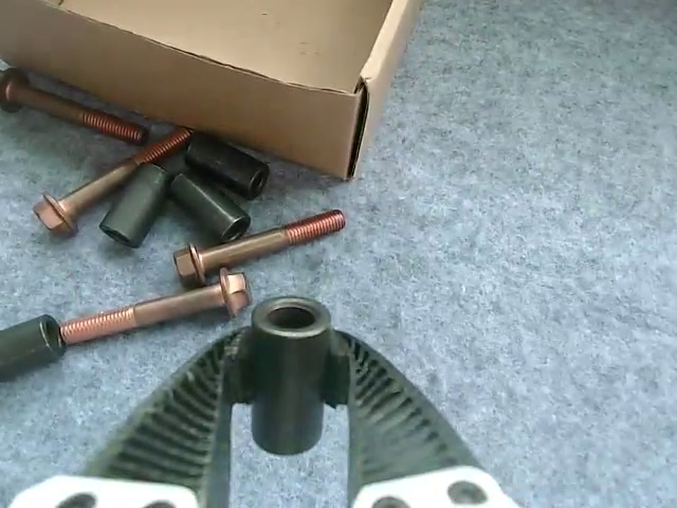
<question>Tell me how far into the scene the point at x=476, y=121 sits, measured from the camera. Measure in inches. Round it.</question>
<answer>10 inches</answer>
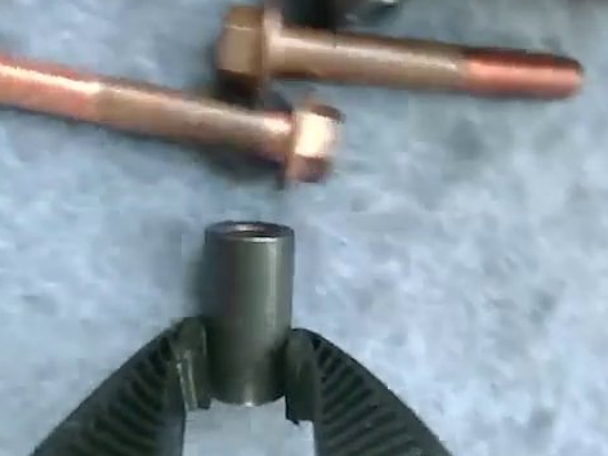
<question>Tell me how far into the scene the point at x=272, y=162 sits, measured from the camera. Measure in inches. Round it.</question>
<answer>5 inches</answer>
